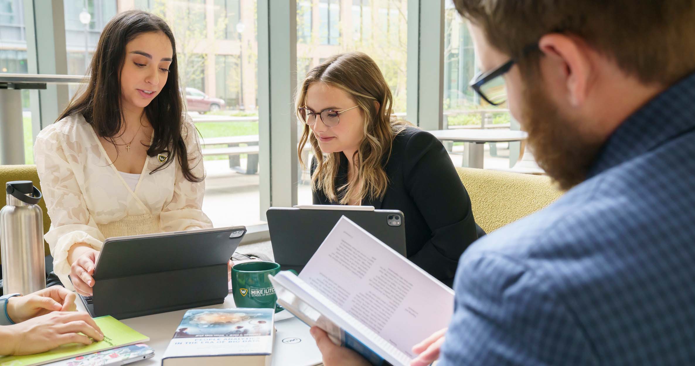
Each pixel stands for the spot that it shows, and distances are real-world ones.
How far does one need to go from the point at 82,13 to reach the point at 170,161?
1637mm

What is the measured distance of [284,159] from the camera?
3732mm

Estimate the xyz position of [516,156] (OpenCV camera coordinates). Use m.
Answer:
(1.68, -0.27, 5.27)

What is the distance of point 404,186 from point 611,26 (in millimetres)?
1374

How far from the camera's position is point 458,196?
178cm

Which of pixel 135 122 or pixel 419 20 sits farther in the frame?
pixel 419 20

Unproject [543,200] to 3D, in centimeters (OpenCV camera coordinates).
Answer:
(71, 6, 192)

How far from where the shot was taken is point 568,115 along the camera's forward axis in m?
0.54

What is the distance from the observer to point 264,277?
1.20 m

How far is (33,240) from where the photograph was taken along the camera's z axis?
125 cm

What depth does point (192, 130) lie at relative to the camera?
2158 mm

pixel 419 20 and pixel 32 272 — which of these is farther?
pixel 419 20

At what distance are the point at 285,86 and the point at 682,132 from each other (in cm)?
326

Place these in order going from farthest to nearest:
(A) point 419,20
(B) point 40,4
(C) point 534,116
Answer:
(A) point 419,20 > (B) point 40,4 > (C) point 534,116

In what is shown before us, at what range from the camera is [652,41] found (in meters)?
0.49

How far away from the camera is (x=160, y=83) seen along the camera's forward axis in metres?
1.92

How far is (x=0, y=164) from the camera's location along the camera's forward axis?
2639mm

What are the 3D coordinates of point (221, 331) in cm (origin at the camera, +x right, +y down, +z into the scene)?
(-25, 29, 104)

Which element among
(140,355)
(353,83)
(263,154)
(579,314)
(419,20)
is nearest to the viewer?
(579,314)

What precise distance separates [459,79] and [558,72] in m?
4.51

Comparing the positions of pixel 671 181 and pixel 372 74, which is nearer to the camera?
pixel 671 181

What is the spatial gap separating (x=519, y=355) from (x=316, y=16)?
3867 mm

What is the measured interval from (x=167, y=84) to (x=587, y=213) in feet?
6.23
